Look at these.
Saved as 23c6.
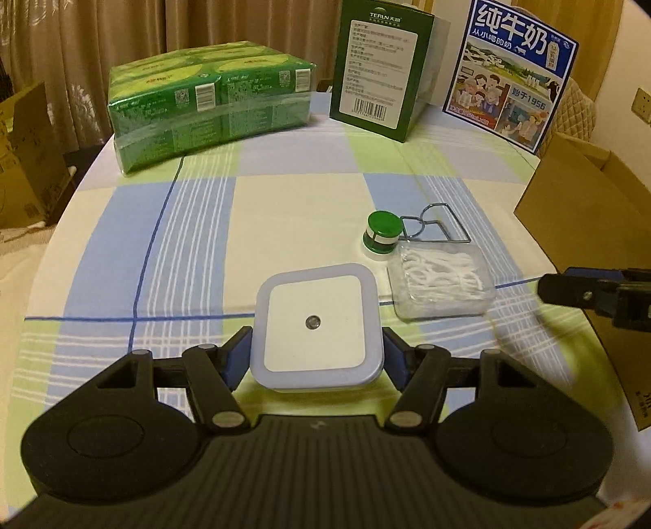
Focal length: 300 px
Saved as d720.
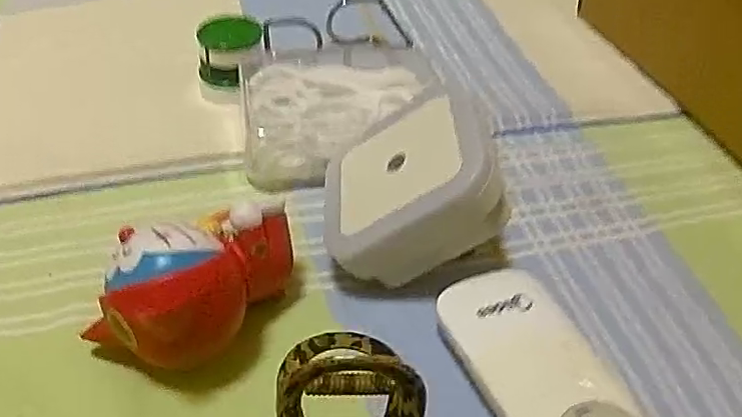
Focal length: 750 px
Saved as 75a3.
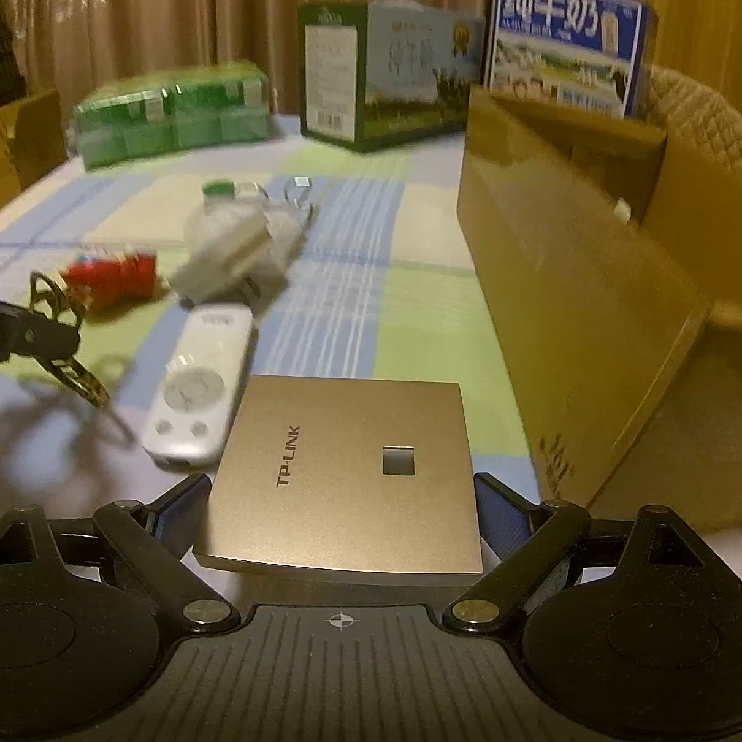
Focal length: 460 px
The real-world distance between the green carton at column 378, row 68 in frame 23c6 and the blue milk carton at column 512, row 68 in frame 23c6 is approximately 311 millimeters.
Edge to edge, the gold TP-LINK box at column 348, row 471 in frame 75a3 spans 78 millimeters.
